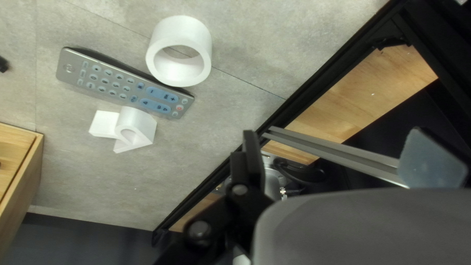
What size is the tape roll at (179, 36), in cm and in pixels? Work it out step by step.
Physical size ~ 7.3 cm
Edges: (177, 86), (180, 15)
Size in pixels = sqrt((180 - 177)**2 + (86 - 15)**2) = 71 px
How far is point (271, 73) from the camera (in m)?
0.334
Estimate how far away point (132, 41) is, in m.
0.293
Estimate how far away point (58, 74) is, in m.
0.290
